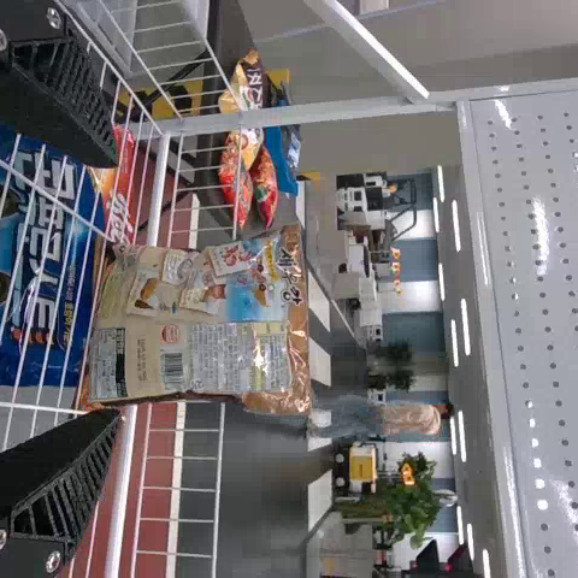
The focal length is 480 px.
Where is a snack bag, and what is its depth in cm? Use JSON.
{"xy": [27, 267], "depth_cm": 42.4}
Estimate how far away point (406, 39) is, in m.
1.81
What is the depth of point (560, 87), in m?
0.49
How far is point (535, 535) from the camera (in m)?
0.37
